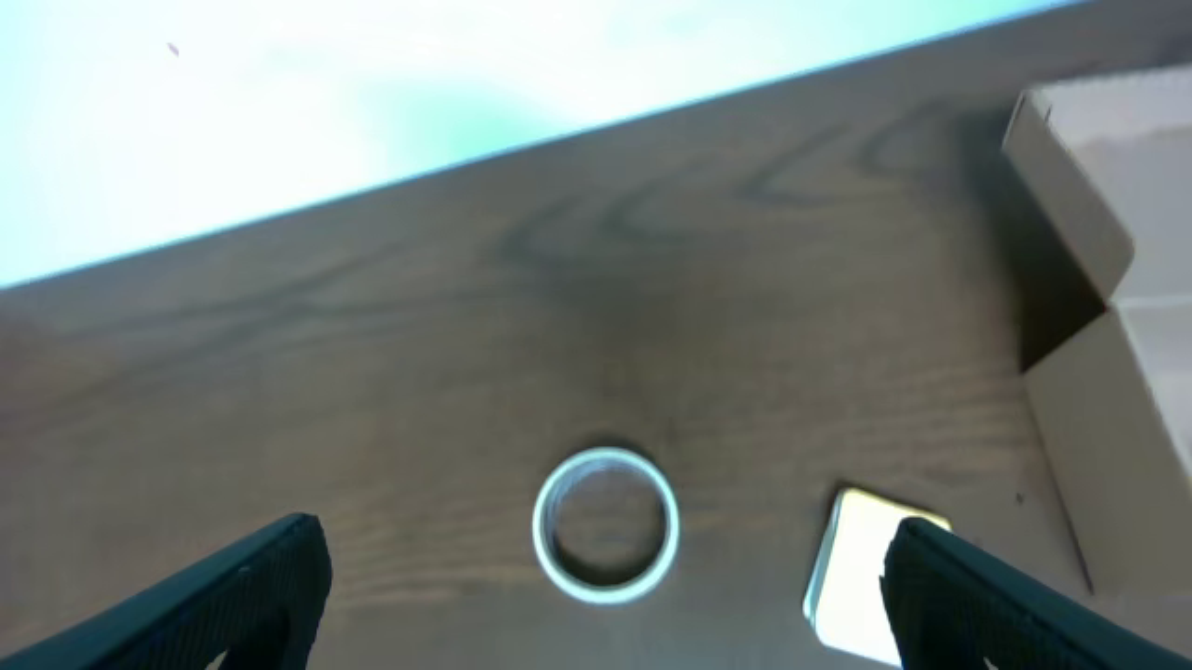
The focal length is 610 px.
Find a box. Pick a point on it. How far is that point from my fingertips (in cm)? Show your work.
Where the fingertips would meet: pixel (594, 550), depth ≈ 9.5 cm
Box: pixel (1099, 138), depth ≈ 37.3 cm
Ahead = object depth − fingertip depth = 37.3 − 9.5 = 27.8 cm
Right of the fingertips ≈ 31.2 cm
Down from the fingertips ≈ -15.7 cm
Distance = √(ahead² + right² + down²) = √(27.8² + 31.2² + (-15.7)²) = 44.6 cm
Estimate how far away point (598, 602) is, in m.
0.357
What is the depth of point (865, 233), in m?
0.449
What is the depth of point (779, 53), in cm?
49.8
